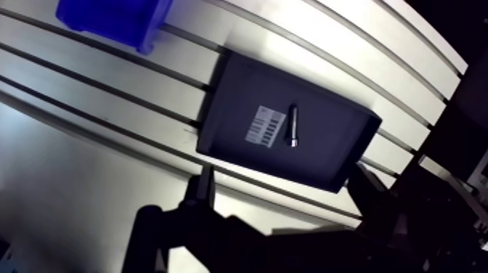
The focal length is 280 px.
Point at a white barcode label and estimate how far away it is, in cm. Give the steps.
Location: (268, 120)
Opposite edges: (257, 144), (273, 110)
Span in pixels = sqrt((273 - 257)**2 + (144 - 110)**2) = 38 px
True span ~ 4.9 cm
Depth = focal length * true span / span in pixels = 280 * 4.9 / 38 = 36.1 cm
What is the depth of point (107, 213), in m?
0.409
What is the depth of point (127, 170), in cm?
37.3
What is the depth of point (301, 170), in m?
0.384
